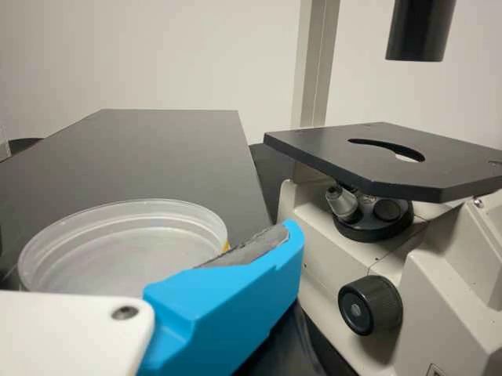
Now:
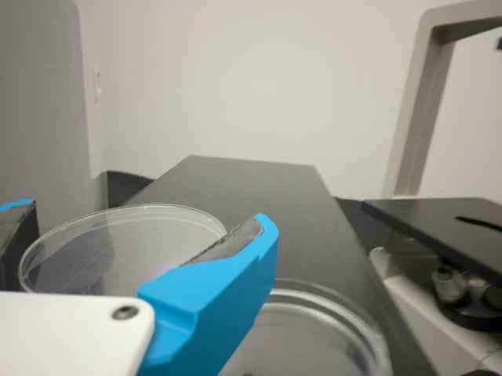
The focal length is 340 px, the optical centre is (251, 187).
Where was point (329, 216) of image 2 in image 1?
[234, 153]
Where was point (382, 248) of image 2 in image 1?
[289, 180]
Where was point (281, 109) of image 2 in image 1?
[206, 56]
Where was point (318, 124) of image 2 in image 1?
[246, 70]
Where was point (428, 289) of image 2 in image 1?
[330, 212]
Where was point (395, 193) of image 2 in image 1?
[301, 124]
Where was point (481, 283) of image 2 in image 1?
[371, 199]
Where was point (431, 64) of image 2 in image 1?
out of view
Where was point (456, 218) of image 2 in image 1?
[348, 141]
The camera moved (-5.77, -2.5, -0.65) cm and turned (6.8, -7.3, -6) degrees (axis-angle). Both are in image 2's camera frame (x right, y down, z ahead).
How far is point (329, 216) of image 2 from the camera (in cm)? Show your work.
Same point in image 1: (234, 153)
Lens distortion: small
With the camera's turn undone = (234, 153) rotated by (-6.8, 7.3, 6) degrees = (279, 194)
Shift in x = 279 - 329 = -50 px
Pixels from centre = 279 - 251 = 28 px
Depth = (focal length * move right - pixels from centre * move ahead) / shift = (340 * (-5.77) - 28 * (-0.65)) / (-50) = (-1961.8 - (-18.2)) / (-50) = -1943.6 / (-50) = 38.9 cm
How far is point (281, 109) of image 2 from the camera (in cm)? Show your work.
Same point in image 1: (206, 56)
Lens distortion: small
With the camera's turn undone = (206, 56) rotated by (-6.8, 7.3, 6) degrees = (262, 100)
Shift in x = 262 - 281 = -19 px
Pixels from centre = 262 - 251 = 11 px
Depth = (focal length * move right - pixels from centre * move ahead) / shift = (340 * (-5.77) - 11 * (-0.65)) / (-19) = (-1961.8 - (-7.15)) / (-19) = -1954.65 / (-19) = 102.9 cm
